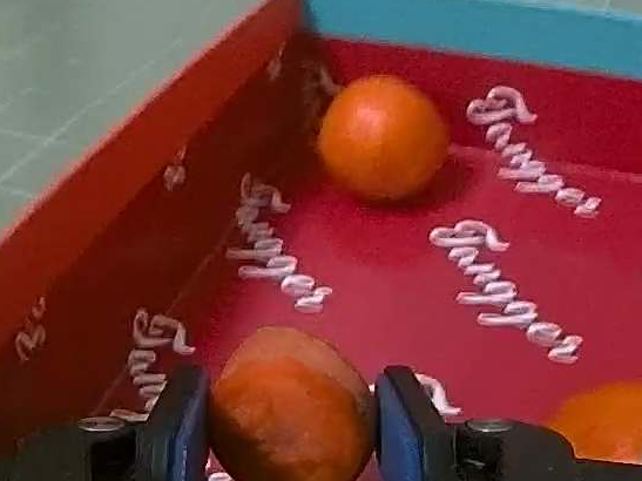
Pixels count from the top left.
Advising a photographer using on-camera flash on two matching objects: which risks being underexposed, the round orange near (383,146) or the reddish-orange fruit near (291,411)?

the round orange

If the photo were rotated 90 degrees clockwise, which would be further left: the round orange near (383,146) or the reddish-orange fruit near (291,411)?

the reddish-orange fruit

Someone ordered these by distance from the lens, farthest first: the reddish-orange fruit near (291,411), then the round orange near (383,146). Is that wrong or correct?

wrong

